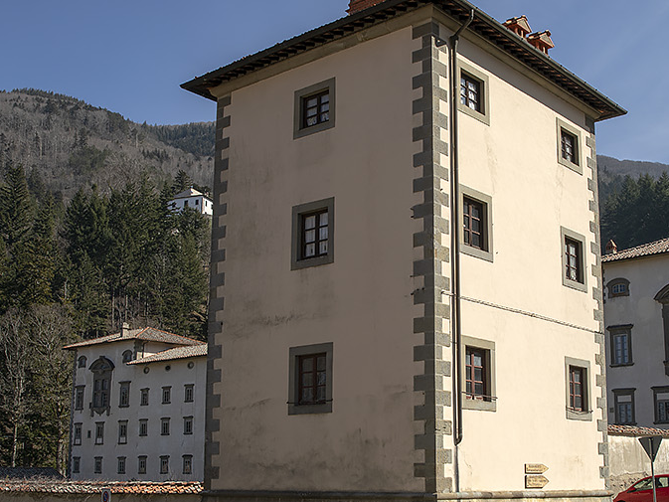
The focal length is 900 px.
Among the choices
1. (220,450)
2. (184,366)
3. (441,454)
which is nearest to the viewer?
(441,454)

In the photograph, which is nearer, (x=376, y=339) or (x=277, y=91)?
(x=376, y=339)

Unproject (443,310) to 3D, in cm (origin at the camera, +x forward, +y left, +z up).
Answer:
(1907, -234, -127)

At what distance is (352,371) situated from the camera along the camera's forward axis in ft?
65.5

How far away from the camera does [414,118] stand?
66.6 ft

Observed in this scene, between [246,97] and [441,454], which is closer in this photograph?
[441,454]

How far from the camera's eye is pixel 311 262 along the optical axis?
21469 millimetres

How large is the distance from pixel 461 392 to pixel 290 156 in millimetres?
7588

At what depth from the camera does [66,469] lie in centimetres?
8083

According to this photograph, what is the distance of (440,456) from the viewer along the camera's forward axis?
18161 millimetres

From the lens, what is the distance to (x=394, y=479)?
18564 mm

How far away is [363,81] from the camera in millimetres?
21726

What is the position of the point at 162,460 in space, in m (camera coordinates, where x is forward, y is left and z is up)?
(72.40, 13.67, -16.78)

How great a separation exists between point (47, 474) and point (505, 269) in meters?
56.5

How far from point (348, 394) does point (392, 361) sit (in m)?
1.37

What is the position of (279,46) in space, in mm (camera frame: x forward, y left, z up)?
(23142, 1340, 5132)

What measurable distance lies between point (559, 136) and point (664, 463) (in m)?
19.1

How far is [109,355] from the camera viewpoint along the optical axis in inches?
3032

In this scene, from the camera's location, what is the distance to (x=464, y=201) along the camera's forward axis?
67.8 ft

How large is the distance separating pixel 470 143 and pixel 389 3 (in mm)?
3661

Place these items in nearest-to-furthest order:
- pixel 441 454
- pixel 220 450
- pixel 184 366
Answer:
pixel 441 454
pixel 220 450
pixel 184 366

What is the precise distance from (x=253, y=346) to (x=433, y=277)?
543 centimetres
